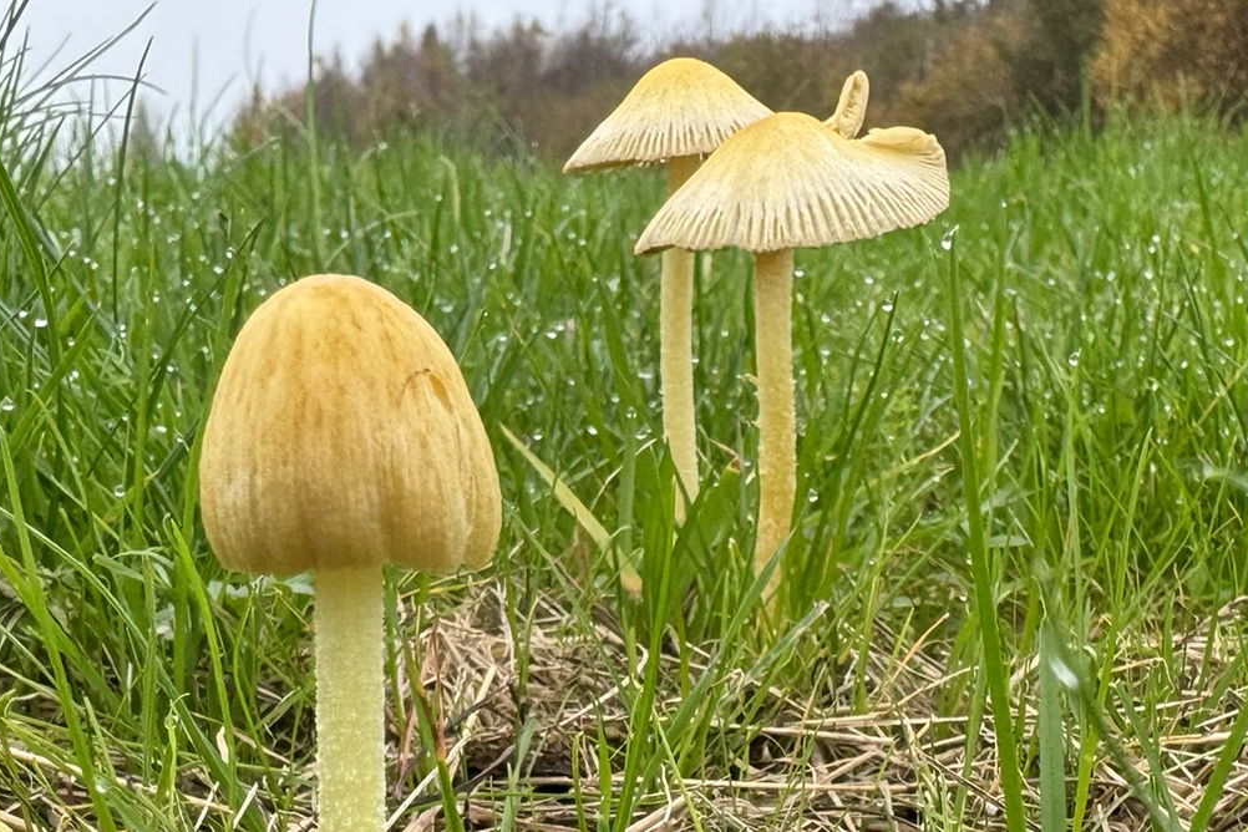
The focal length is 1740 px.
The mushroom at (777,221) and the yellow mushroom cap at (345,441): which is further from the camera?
the mushroom

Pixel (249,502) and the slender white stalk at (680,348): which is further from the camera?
the slender white stalk at (680,348)

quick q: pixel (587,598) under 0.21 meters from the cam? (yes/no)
no

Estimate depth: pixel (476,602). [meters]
roughly 0.293 meters

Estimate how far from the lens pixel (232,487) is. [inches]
roughly 6.7 inches

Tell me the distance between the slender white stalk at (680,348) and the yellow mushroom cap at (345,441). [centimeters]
roughly 13.9 centimeters

